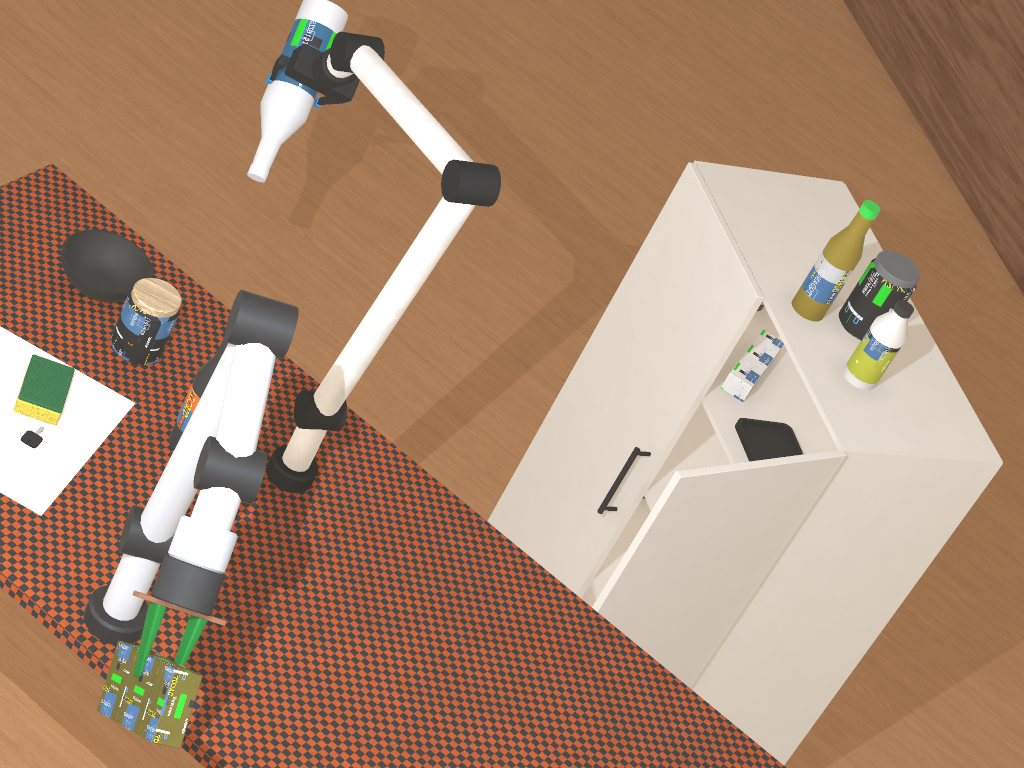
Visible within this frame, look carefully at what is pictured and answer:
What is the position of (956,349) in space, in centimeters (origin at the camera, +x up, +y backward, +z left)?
(8.4, -622.8, -108.5)

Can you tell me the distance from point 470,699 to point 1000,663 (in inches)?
79.68

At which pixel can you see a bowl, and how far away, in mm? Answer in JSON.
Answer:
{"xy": [104, 264], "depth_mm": 4071}

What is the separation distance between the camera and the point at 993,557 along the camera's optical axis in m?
5.662

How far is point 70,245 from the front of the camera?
402.8 centimetres

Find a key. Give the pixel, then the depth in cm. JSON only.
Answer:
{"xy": [32, 438], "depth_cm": 372.3}

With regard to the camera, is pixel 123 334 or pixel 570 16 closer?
pixel 123 334

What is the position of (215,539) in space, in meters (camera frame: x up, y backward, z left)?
(-0.187, -3.061, 0.356)

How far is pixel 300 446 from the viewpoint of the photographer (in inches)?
150.53

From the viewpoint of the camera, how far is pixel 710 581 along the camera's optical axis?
4107 mm

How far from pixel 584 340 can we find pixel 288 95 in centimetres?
180.5

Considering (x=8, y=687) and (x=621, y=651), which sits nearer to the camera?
(x=621, y=651)

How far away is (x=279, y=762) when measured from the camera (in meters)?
3.466

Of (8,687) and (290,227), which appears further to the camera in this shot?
(290,227)

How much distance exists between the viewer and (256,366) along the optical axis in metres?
3.064

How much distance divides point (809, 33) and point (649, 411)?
2.856 m

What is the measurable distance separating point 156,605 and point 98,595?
1.555 ft

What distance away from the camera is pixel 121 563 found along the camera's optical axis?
3.447m

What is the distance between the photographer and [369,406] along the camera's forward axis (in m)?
5.190
